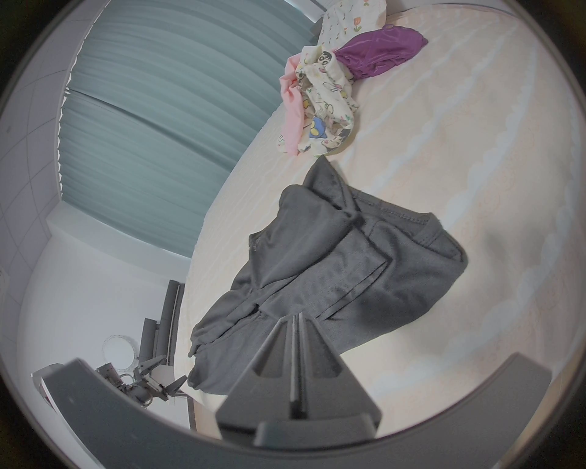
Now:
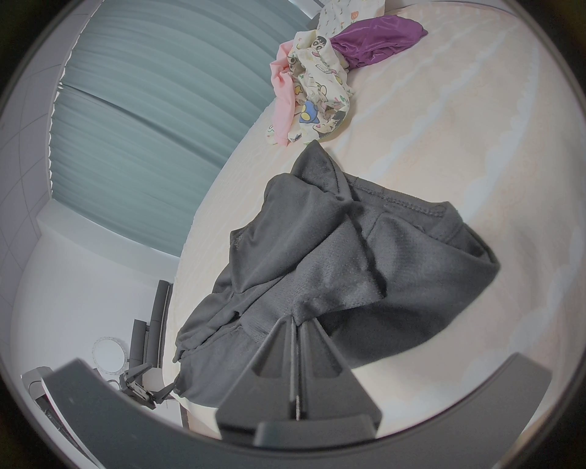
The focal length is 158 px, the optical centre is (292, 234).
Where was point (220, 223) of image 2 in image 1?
[234, 226]
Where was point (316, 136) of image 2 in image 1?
[324, 151]
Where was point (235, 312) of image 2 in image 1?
[256, 305]
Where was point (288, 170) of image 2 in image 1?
[300, 182]
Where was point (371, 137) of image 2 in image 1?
[372, 154]
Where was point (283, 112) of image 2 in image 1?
[293, 124]
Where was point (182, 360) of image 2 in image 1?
[198, 354]
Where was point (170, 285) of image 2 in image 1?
[181, 285]
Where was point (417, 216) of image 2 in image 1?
[406, 225]
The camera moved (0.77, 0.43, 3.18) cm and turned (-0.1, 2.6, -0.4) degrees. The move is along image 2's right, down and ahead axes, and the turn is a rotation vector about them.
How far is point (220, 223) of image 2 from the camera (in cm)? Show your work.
In image 1: (234, 226)
Lens distortion: small
With the camera's turn undone = (234, 226) rotated by (0.1, -2.6, 0.4) degrees = (226, 225)
Disparity in x = 226 - 220 = 6 px, too small to triangulate
Depth by eye ~ 44.6 cm
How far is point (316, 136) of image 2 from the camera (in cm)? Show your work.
In image 1: (324, 151)
Lens distortion: too large to triangulate
Depth by eye ~ 19.1 cm
